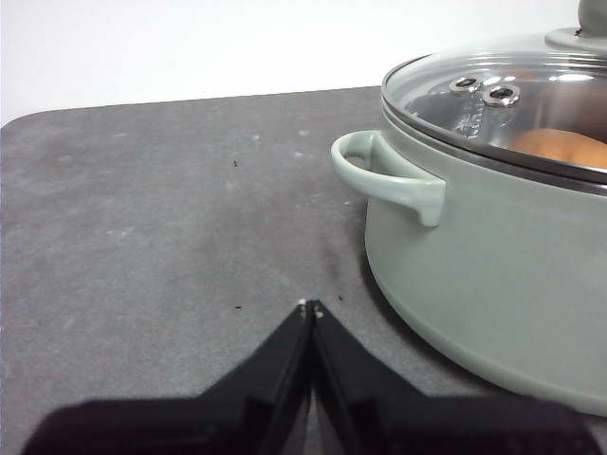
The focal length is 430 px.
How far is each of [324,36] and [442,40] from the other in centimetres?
20.9

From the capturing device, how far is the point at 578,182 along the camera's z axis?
15.8 cm

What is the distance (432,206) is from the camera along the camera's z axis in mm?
200

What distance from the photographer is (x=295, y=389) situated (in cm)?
9.6

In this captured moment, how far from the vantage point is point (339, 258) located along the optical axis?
13.82 inches

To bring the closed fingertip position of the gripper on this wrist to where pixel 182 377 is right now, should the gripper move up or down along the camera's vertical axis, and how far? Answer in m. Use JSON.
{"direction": "down", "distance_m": 0.062}

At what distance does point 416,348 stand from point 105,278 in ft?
0.783

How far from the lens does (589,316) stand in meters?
0.176

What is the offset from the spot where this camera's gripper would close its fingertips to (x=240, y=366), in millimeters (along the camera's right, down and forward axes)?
(-15, 2, -43)

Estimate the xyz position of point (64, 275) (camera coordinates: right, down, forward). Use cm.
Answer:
(-19.4, 3.7, 34.2)

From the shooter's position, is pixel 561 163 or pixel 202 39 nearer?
pixel 561 163

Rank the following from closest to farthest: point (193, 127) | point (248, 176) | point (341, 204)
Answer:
1. point (341, 204)
2. point (248, 176)
3. point (193, 127)

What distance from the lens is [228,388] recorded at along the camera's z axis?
82 millimetres

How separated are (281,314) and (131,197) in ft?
0.786

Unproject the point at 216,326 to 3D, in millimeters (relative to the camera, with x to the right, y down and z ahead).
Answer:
(-64, 67, 292)

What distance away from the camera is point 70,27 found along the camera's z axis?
65.7cm

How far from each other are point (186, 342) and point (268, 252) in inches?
4.19

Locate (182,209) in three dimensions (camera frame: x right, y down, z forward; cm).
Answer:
(-12.6, -1.8, 42.3)

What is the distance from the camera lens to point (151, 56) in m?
0.694

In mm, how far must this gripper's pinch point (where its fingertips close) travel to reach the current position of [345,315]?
170

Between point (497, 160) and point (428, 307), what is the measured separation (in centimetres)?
9.1

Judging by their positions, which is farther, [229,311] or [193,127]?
[193,127]

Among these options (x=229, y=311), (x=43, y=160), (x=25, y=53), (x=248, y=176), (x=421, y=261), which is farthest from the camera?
(x=25, y=53)

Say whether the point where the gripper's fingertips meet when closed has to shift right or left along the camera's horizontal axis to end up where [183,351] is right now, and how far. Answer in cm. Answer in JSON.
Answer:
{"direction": "left", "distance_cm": 8.1}

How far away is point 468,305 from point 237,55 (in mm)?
630

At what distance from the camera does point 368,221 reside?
0.954 feet

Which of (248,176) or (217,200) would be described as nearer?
(217,200)
